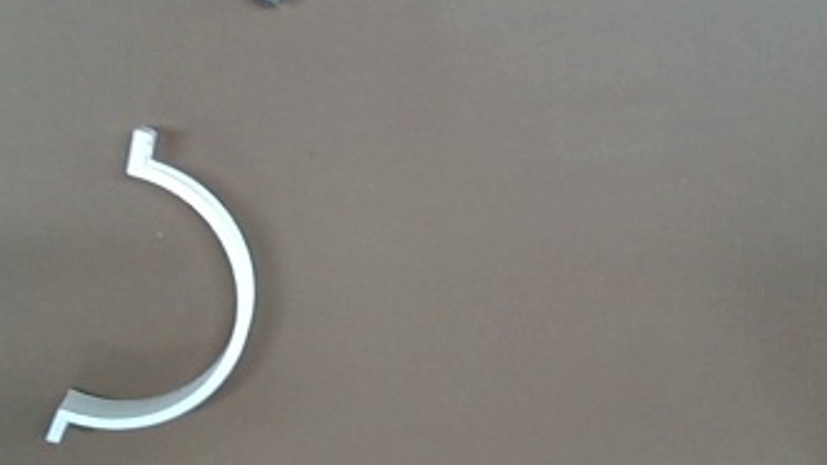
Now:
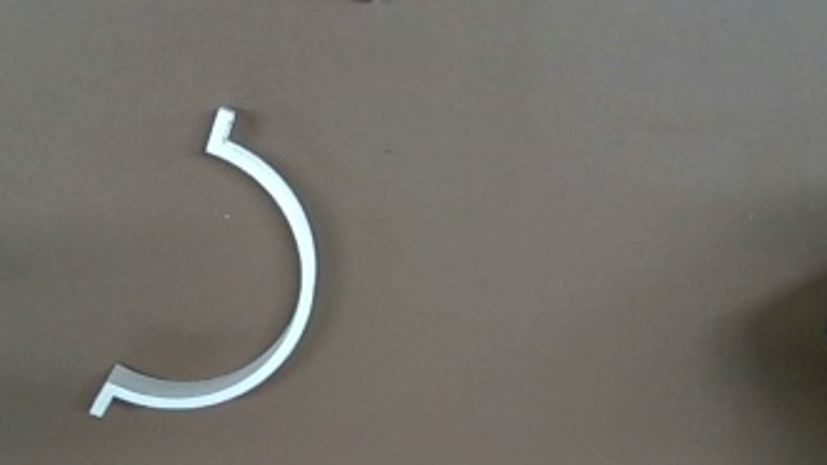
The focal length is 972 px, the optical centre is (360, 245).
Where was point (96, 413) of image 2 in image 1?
[53, 439]
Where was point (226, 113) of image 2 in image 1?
[143, 134]
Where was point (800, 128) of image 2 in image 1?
[725, 90]
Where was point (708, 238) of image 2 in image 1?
[642, 209]
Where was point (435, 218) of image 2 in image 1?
[366, 216]
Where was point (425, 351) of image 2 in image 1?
[371, 347]
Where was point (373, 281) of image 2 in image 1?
[311, 284]
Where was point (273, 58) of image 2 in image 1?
[186, 74]
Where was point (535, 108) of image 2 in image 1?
[453, 97]
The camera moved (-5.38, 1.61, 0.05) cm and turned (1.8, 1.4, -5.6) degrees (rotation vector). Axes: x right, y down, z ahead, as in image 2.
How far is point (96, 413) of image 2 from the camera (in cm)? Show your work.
Match in image 1: (53, 439)
Lens distortion: small
Corrected for the turn = (53, 439) rotated by (-1.8, -1.4, 5.6) degrees = (5, 440)
Disparity in x = 5 - 96 = -91 px
Pixels from centre = 5 - 360 = -355 px
Depth = (focal length * move right - pixels from centre * move ahead) / disparity = (972 * (-5.38) - (-355) * 0.05) / (-91) = (-5229.36 - (-17.75)) / (-91) = -5211.61 / (-91) = 57.3 cm
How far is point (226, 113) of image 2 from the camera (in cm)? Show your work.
Match in image 1: (143, 134)
Lens distortion: small
Corrected for the turn = (143, 134) rotated by (-1.8, -1.4, 5.6) degrees = (129, 142)
Disparity in x = 129 - 226 = -97 px
Pixels from centre = 129 - 360 = -231 px
Depth = (focal length * move right - pixels from centre * move ahead) / disparity = (972 * (-5.38) - (-231) * 0.05) / (-97) = (-5229.36 - (-11.55)) / (-97) = -5217.81 / (-97) = 53.8 cm
